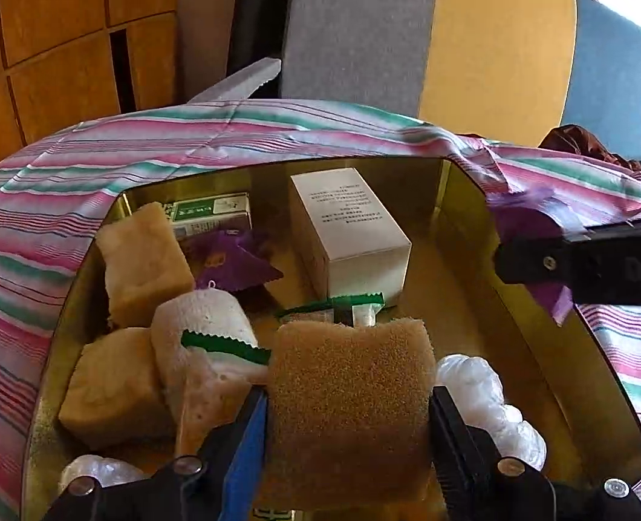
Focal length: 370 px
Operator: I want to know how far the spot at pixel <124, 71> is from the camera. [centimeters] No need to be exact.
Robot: Around 91 centimeters.
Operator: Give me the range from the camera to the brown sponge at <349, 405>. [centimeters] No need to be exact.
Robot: Its depth is about 10 centimeters.
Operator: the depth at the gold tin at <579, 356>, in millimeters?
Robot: 161 millimeters, roughly.
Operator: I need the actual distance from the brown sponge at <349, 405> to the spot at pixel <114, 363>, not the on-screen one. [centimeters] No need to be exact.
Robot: The distance is about 13 centimeters.
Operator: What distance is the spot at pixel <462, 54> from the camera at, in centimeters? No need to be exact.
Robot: Maybe 78 centimeters.
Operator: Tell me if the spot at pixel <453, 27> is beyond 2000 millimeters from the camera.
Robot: No
